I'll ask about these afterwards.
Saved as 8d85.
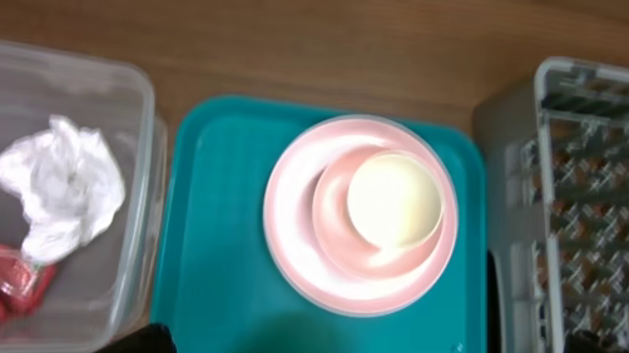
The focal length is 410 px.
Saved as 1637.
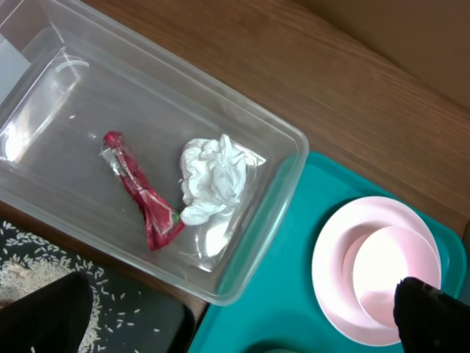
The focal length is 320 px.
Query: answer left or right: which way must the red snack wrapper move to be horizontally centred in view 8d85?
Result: right
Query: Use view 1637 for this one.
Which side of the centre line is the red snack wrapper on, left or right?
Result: left
